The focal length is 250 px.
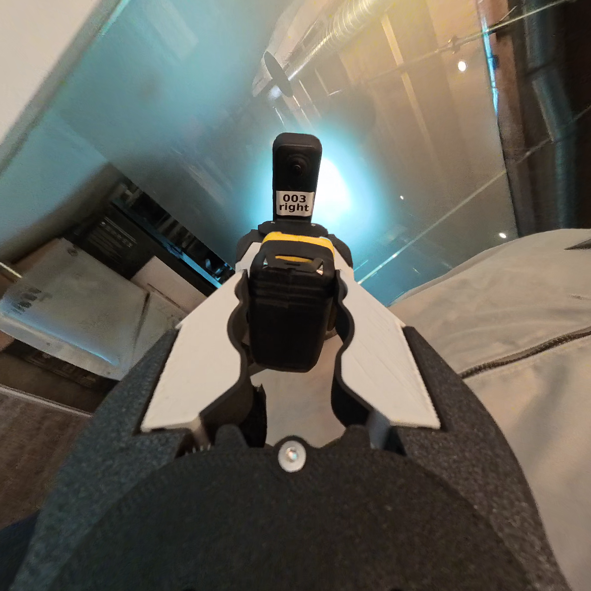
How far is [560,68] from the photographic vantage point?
1.265m

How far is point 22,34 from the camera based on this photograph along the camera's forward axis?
44.2 cm

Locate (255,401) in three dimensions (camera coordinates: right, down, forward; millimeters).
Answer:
(-49, 133, 309)

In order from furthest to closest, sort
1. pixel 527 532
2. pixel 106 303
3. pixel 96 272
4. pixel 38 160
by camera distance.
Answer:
pixel 96 272 → pixel 106 303 → pixel 38 160 → pixel 527 532

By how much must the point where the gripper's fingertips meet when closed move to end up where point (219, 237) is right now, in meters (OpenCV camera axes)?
(-0.240, -0.170, 0.629)

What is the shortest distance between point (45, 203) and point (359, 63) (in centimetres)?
120.3

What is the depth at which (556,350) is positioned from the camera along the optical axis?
0.632ft

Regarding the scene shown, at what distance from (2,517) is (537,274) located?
1380 millimetres

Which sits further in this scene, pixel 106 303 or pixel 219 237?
pixel 106 303

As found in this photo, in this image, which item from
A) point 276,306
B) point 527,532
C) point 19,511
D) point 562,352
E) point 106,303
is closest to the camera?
point 527,532

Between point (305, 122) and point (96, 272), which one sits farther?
point (96, 272)

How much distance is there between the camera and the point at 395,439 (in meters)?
0.062

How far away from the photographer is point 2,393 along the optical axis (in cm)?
88.6

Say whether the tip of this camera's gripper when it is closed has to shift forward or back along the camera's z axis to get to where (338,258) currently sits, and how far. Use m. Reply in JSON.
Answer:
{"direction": "forward", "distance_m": 0.069}

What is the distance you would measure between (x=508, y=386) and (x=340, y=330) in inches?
6.80

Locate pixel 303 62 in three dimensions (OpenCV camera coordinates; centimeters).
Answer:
(2.0, -57.7, 61.3)

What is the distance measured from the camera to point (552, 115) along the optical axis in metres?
1.347

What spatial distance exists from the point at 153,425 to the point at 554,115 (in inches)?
85.75

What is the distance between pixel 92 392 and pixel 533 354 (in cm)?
142.4

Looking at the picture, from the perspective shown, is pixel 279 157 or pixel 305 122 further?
pixel 305 122

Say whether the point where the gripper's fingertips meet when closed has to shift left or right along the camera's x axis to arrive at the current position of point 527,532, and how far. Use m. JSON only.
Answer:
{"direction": "right", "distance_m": 0.042}

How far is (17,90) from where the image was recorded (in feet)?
1.564

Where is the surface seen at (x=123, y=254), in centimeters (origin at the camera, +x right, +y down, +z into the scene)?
(-104.6, -24.8, 150.8)

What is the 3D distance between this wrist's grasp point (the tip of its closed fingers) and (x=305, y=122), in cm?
69.9

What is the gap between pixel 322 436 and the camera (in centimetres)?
24.8

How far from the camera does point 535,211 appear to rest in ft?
5.844

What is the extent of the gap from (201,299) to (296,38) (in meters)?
1.466
